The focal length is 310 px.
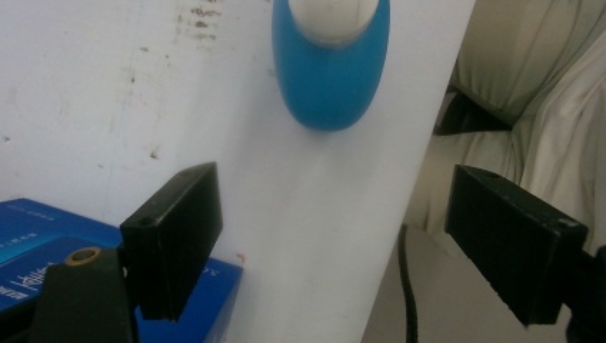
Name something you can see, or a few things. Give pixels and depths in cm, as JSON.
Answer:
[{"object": "bottle", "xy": [329, 60], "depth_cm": 12.2}]

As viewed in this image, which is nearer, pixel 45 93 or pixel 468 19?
pixel 468 19

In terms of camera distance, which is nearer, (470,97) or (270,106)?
(270,106)

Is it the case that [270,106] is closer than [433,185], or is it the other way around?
[270,106]

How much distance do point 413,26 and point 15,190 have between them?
433mm

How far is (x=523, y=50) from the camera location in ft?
1.296

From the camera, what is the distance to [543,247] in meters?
0.067

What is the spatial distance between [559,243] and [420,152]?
24.3cm

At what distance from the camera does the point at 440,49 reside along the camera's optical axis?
28.5 centimetres

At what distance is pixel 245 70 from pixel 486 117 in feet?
1.363

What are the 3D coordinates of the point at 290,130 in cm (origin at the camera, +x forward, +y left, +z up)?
(30.1, 1.2, 4.0)

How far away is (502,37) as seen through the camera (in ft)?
1.316

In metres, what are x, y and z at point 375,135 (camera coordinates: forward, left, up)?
(0.298, -0.069, 0.035)

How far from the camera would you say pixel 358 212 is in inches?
12.13

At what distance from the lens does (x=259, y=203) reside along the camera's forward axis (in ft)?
1.021

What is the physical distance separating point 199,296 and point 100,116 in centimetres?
20.3

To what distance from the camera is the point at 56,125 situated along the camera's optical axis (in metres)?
0.311

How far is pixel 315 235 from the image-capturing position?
0.313 meters
